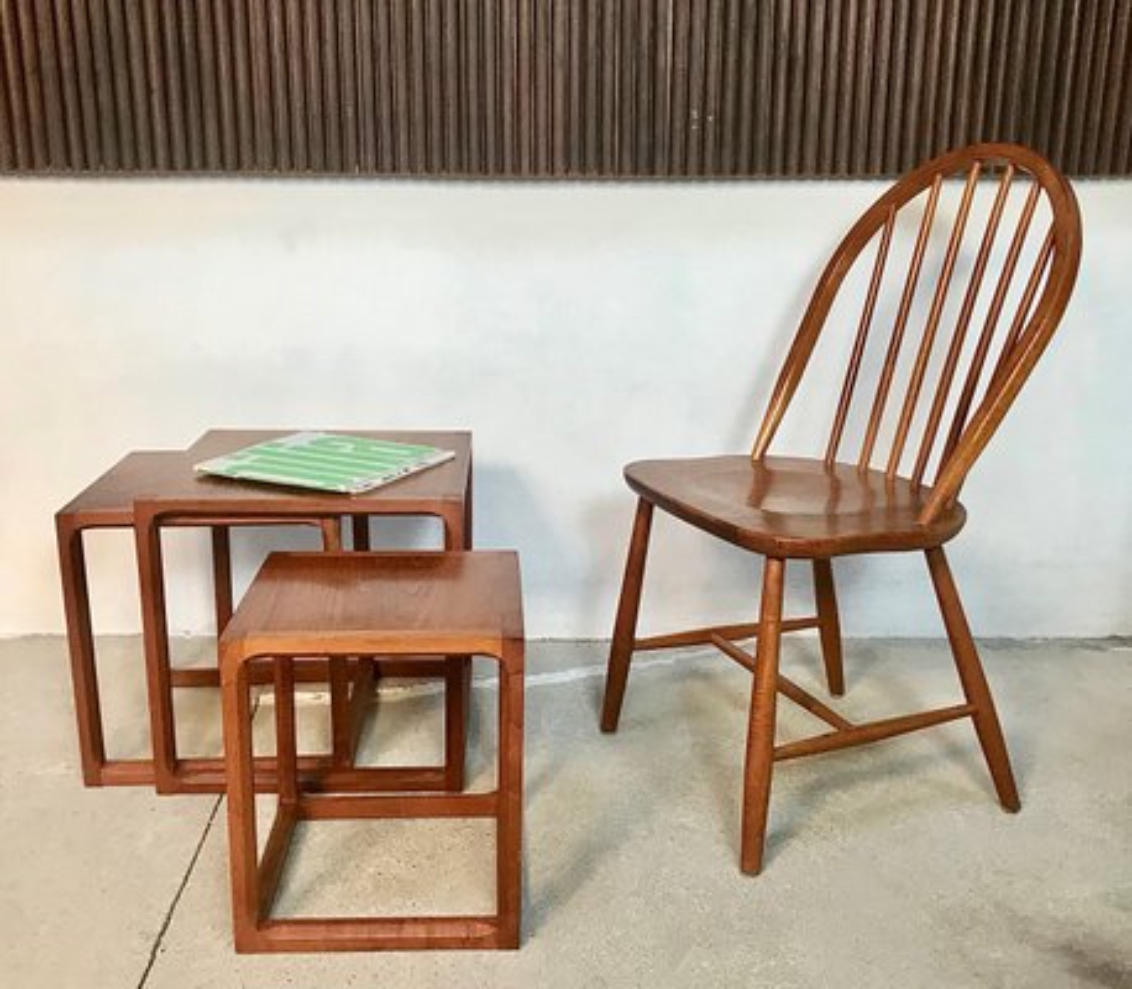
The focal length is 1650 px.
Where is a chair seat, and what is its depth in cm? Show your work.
Pixel: (794, 505)
Edge pixels: (626, 480), (962, 525)
Size in pixels = √((962 − 626)² + (525 − 480)²) = 339 px
Actual size ≈ 38.3 cm
Depth = focal length × actual size ÷ size in pixels = 1650 × 38.3 ÷ 339 = 186.4 cm
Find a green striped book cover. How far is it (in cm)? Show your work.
Pixel: (325, 461)
Edge pixels: (194, 468), (453, 456)
Size in pixels = √((453 − 194)² + (468 − 456)²) = 259 px
Actual size ≈ 30.4 cm
Depth = focal length × actual size ÷ size in pixels = 1650 × 30.4 ÷ 259 = 193.7 cm
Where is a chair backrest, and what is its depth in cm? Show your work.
Pixel: (940, 312)
Edge pixels: (861, 466), (1029, 154)
Size in pixels = √((1029 − 861)² + (466 − 154)²) = 354 px
Actual size ≈ 45.3 cm
Depth = focal length × actual size ÷ size in pixels = 1650 × 45.3 ÷ 354 = 211.1 cm
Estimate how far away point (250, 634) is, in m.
1.591
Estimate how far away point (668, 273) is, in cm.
228.6
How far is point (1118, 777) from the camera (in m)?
1.984
